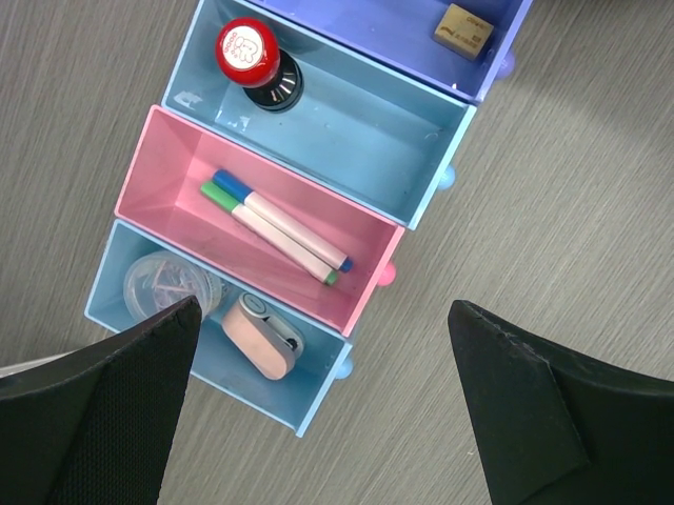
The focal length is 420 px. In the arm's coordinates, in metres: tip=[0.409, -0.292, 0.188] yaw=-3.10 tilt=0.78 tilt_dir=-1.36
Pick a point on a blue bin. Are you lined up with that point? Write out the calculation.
Blue bin: pixel (371, 132)
Going straight down, the gripper lands at: (365, 254)
Offset right in the image ≈ 0.003 m
Offset up in the image ≈ 0.089 m
Image right, in the arm's axes = (cos(yaw), sin(yaw)) = (cos(-3.10), sin(-3.10)) = (-0.999, -0.042)
Image up, in the arm's axes = (-sin(yaw), cos(yaw)) = (0.042, -0.999)
Move = offset right × image right + offset up × image up = 0.003 × (-0.999, -0.042) + 0.089 × (0.042, -0.999) = (0.001, -0.089) m
Target = tip + move = (0.409, -0.292) + (0.001, -0.089) = (0.410, -0.381) m
Distance to move = √(0.001² + (-0.089)²) = 0.089 m
Lined up (within 0.02 m)? 0.089 ≥ 0.02, so no
